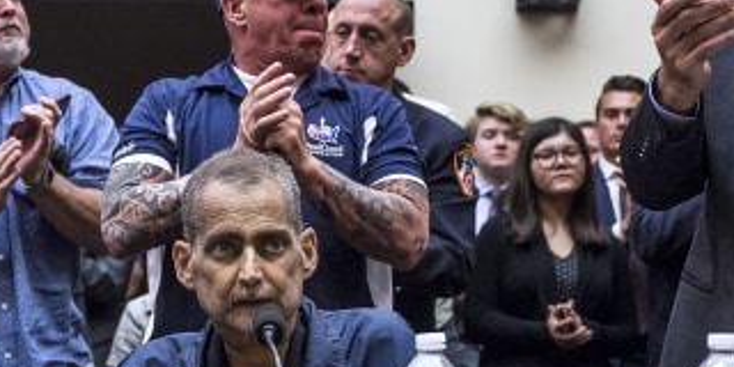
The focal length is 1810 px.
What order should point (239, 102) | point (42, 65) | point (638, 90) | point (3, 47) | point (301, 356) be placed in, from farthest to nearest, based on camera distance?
point (42, 65)
point (638, 90)
point (3, 47)
point (239, 102)
point (301, 356)

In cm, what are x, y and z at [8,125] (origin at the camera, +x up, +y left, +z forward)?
(13, 80, 400)

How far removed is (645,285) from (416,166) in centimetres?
218

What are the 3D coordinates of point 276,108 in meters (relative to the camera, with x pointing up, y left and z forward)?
(0.13, 0.15, 3.06)

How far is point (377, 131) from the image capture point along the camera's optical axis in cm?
340

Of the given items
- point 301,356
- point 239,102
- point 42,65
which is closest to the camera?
point 301,356

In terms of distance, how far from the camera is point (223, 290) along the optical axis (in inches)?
100

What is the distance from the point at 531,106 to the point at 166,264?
4.60m

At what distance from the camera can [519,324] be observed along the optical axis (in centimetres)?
505

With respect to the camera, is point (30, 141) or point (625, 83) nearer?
point (30, 141)

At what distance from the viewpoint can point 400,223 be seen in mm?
3177

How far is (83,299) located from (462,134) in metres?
1.58

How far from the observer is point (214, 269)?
2.57 metres

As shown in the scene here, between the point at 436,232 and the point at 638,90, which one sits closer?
the point at 436,232

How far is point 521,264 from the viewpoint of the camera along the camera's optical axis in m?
5.17

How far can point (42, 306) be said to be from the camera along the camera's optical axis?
12.5ft

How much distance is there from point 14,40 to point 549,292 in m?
1.82

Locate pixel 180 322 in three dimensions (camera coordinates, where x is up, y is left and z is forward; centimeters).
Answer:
(-25, 33, 319)

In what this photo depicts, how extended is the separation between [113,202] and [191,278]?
0.56 m

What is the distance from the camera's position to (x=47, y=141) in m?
3.64

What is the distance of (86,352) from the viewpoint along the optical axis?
12.8 ft

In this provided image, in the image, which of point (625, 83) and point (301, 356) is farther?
point (625, 83)

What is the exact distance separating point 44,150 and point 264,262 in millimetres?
1202
